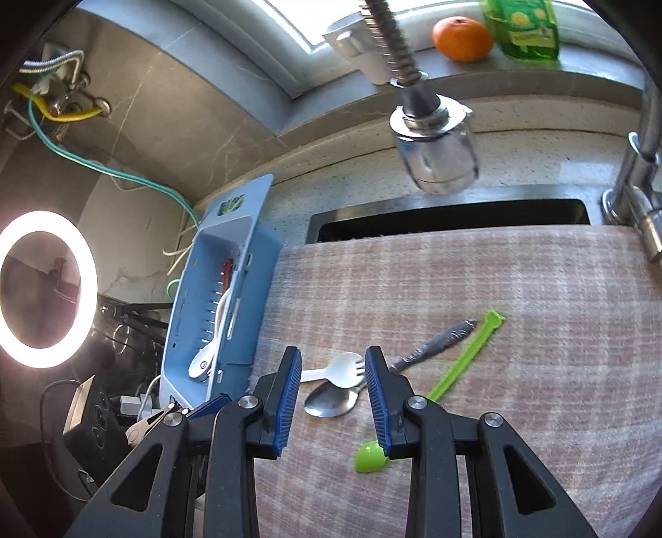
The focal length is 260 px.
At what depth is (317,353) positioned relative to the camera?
0.806ft

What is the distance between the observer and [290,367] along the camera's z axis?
0.329ft

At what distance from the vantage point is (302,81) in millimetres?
332

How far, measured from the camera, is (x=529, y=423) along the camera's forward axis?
12.2 centimetres

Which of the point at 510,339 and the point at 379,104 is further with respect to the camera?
the point at 379,104

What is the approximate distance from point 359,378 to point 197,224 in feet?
1.210

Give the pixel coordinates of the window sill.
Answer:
[579,78]

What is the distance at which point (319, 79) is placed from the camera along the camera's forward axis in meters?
0.323

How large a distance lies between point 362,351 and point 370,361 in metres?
0.114

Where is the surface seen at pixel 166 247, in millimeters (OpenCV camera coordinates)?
(-402, -98, 517)

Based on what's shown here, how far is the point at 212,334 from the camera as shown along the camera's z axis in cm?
40.8

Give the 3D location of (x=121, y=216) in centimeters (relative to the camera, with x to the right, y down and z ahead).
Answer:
(-47.5, -16.0, 41.1)

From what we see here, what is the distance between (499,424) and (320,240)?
0.307m

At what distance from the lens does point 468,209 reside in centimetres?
23.4

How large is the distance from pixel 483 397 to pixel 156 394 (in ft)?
2.275

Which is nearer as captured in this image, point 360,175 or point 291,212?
point 360,175

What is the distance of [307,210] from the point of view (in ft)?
1.221

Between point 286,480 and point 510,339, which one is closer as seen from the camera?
point 510,339
